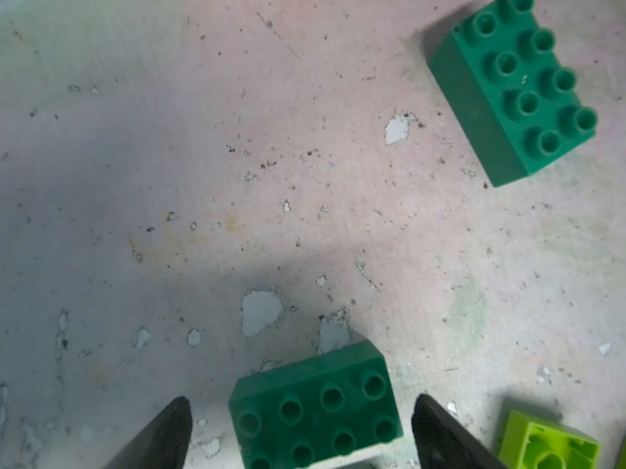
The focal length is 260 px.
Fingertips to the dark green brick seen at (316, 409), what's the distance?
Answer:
9 mm
